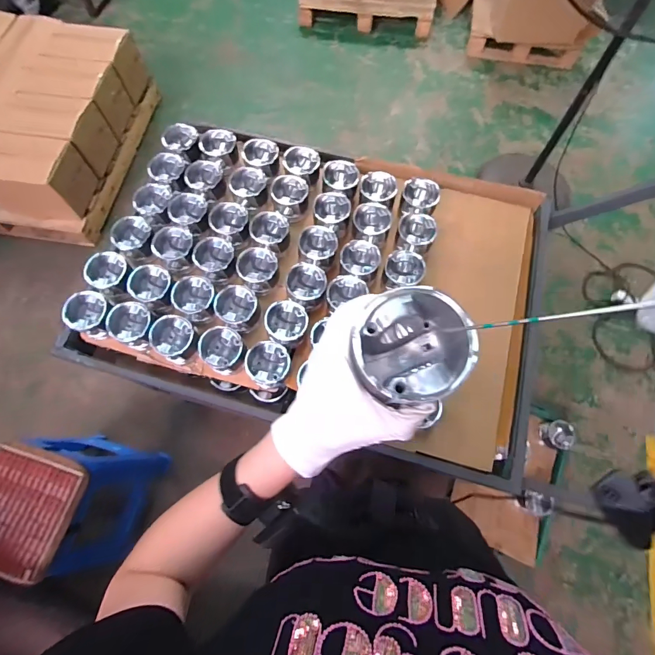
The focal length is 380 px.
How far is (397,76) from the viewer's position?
212.3cm

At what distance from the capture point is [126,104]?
5.977ft

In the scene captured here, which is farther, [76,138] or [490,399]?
[76,138]

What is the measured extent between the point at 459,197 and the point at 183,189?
0.73 meters

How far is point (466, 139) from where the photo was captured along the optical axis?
2.06 m

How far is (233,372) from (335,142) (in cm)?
150.1

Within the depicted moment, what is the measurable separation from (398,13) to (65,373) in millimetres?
2521

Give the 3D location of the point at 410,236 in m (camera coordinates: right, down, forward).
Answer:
(0.203, -0.222, 0.924)

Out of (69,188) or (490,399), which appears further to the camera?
(69,188)

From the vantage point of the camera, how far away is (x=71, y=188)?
5.207 feet

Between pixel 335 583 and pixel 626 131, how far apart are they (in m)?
2.69

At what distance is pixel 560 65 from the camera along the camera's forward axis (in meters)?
2.04

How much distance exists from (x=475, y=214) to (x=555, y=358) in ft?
2.81

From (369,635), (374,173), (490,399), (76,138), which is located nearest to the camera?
(369,635)

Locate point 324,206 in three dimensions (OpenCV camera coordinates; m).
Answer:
(-0.007, -0.308, 0.964)

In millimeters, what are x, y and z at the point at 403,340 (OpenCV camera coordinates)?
(67, 11, 333)

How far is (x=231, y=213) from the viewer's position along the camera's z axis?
0.96 m

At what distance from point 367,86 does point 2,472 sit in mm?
2275

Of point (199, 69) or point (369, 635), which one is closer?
point (369, 635)

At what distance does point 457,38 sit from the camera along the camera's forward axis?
7.430 ft

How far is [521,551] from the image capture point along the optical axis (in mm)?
1210

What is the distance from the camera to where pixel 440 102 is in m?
2.21

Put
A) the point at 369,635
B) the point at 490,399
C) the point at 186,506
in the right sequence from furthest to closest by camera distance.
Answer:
the point at 490,399 > the point at 186,506 > the point at 369,635
